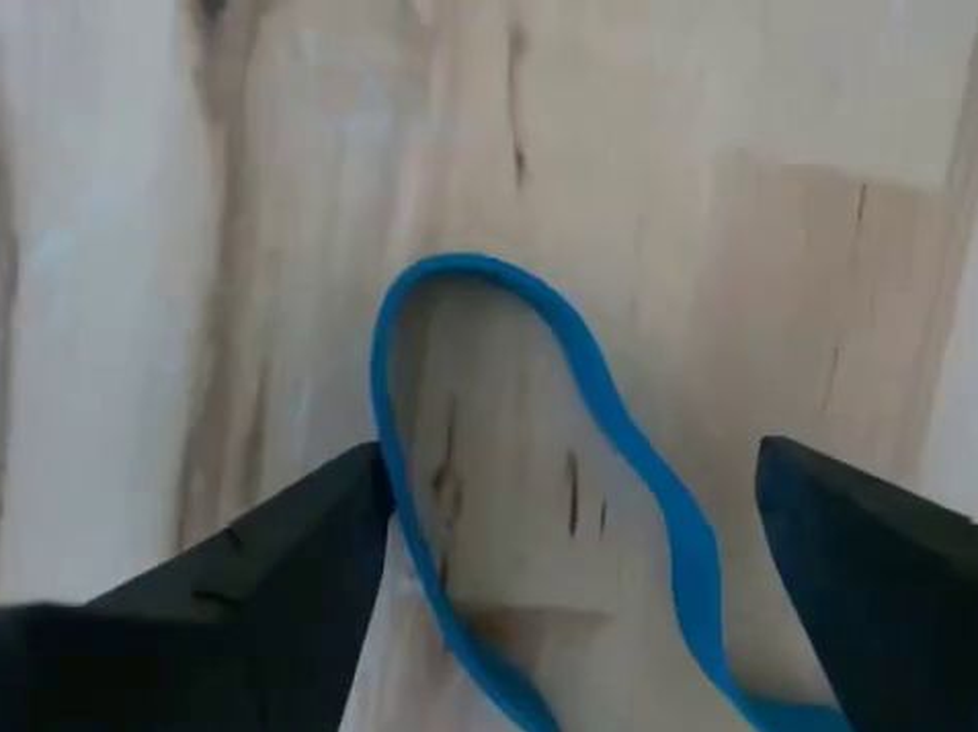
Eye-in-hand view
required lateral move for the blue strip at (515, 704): Left
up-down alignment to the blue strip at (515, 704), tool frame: 4 centimetres down
